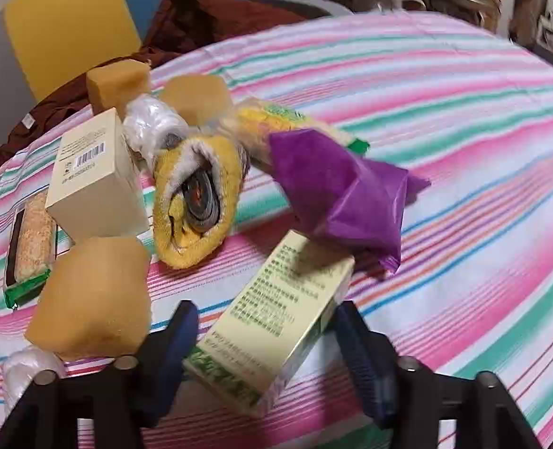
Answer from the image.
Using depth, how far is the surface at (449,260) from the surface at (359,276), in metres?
It comes to 0.051 m.
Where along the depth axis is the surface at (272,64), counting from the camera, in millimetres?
Somewhere near 301 mm.
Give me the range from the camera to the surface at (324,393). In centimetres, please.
It's 10.6 cm away.
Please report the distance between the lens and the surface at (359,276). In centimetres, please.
Roughly 13.7 cm.
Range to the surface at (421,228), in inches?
The surface at (421,228) sits about 5.8 in away.
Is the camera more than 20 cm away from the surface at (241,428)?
no
